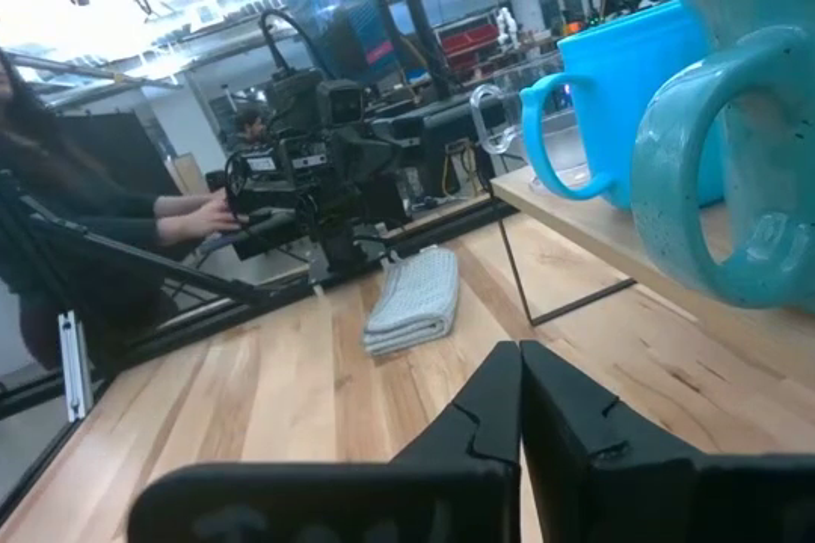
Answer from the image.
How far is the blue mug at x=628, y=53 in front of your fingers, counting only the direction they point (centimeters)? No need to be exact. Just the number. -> 12
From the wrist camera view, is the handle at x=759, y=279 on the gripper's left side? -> No
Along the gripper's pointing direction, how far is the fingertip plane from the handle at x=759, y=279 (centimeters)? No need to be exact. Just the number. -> 2
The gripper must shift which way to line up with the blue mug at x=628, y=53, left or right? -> right
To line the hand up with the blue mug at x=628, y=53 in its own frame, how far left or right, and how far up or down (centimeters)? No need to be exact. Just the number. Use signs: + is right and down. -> [6, -7]
